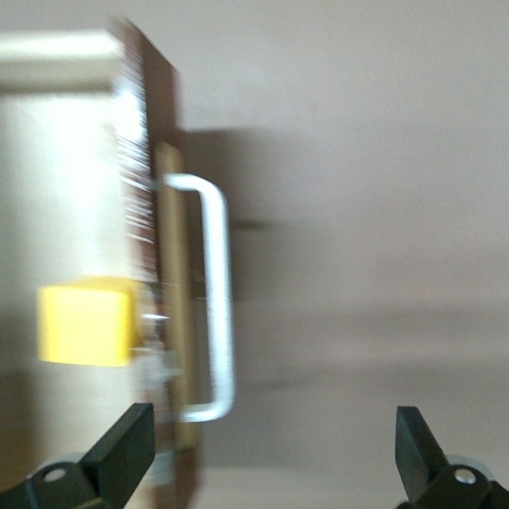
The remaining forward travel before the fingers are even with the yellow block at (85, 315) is 7 centimeters.
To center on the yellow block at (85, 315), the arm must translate left.
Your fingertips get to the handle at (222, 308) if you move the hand 4 centimeters left, 2 centimeters up and 11 centimeters forward.
